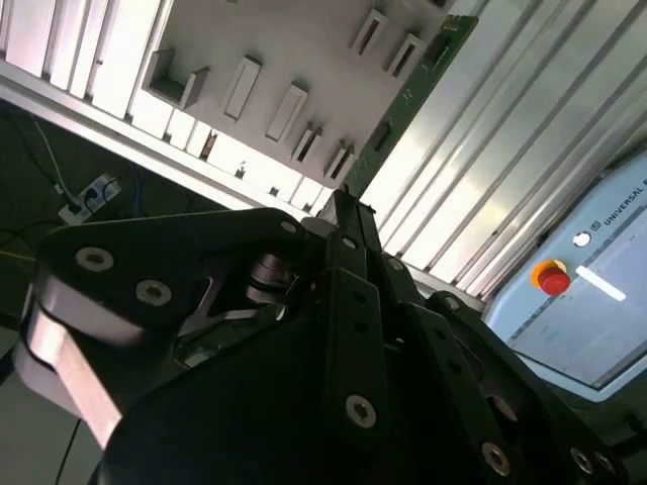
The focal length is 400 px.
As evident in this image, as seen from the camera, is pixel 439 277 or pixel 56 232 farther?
pixel 439 277

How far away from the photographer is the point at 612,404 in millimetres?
1770

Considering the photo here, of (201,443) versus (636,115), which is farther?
(636,115)

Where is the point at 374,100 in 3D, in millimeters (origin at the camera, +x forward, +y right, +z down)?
(373, 49, -130)

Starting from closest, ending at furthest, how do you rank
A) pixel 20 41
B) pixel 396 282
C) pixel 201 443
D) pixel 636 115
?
1. pixel 201 443
2. pixel 396 282
3. pixel 20 41
4. pixel 636 115

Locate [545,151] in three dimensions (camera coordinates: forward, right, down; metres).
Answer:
(0.401, 0.225, -0.089)

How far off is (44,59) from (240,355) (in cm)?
42.3

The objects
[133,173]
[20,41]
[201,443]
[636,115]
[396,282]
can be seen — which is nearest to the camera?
[201,443]

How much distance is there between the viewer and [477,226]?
1.451 feet

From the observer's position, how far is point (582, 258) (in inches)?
16.59

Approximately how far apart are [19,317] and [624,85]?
198.4cm

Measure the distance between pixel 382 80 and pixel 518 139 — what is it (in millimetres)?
151

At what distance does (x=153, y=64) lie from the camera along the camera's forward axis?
0.325 metres

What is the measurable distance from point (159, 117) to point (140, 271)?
1.176 ft

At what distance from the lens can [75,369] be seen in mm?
71

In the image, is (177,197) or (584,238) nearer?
(584,238)

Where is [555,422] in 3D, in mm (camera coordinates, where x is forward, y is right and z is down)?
(89, 53, 41)

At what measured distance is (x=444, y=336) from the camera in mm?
97

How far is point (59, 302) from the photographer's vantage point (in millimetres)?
69

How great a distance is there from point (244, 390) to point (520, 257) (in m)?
0.461

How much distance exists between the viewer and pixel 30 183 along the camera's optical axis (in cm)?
130.9

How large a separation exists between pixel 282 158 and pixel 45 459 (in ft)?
5.241

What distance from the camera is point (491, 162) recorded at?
16.01 inches
